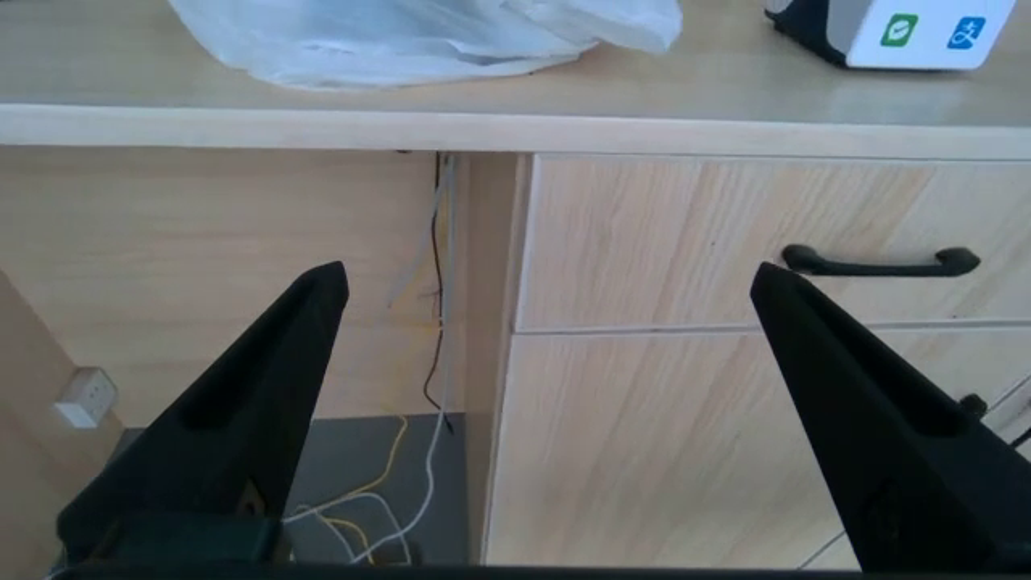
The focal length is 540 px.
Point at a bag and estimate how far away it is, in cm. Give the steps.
Pixel: (306, 42)
Edge pixels: (202, 44), (670, 44)
Span in pixels = 670 − 202 = 468 px
Real span ≈ 21.6 cm
Distance from the camera = focal length × real span ÷ span in pixels = 540 × 21.6 ÷ 468 = 24.9 cm
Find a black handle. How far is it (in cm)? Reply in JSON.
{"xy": [957, 260], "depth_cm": 32.4}
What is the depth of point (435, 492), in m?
1.09
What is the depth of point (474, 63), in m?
0.26
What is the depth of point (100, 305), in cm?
93.7
